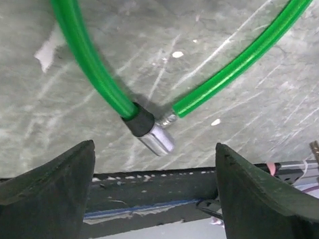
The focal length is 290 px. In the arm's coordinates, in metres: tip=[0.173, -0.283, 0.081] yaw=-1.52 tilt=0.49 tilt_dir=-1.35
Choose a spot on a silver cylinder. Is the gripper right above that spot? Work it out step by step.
Silver cylinder: at (159, 141)
Spot straight below the gripper: (112, 78)
Offset right in the image ≈ 0.027 m
Offset up in the image ≈ -0.065 m
Image right, in the arm's axes = (cos(yaw), sin(yaw)) = (cos(-1.52), sin(-1.52)) = (0.051, -0.999)
Image up, in the arm's axes = (-sin(yaw), cos(yaw)) = (0.999, 0.051)
Move = offset right × image right + offset up × image up = 0.027 × (0.051, -0.999) + (-0.065) × (0.999, 0.051) = (-0.064, -0.030) m
Target = tip + move = (0.173, -0.283) + (-0.064, -0.030) = (0.109, -0.313) m
Length of the move = √((-0.064)² + (-0.030)²) = 0.071 m
Lined up (within 0.02 m)? 0.071 ≥ 0.02, so no
